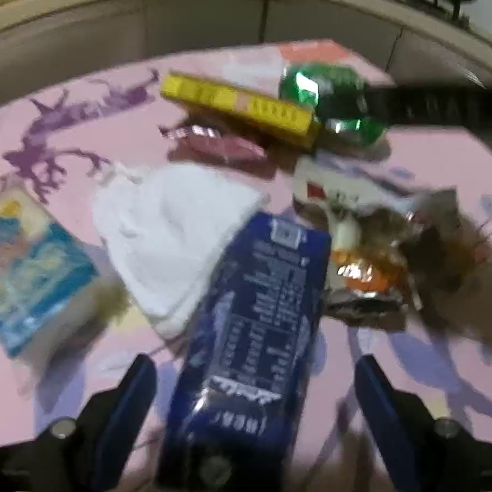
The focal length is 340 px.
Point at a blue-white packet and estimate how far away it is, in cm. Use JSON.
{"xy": [241, 386], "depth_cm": 10.7}
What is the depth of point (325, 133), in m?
0.287
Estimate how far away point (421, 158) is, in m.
0.294
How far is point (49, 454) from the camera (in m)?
0.062
